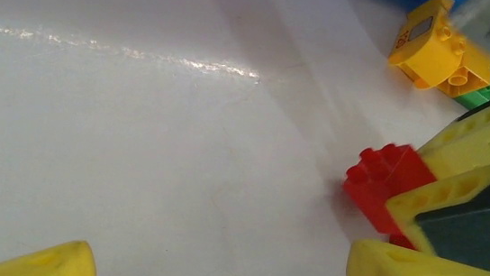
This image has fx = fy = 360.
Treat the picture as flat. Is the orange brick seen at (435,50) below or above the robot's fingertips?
Above
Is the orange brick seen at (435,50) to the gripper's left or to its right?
Right
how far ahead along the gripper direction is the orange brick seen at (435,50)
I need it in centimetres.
Around 17.7 cm
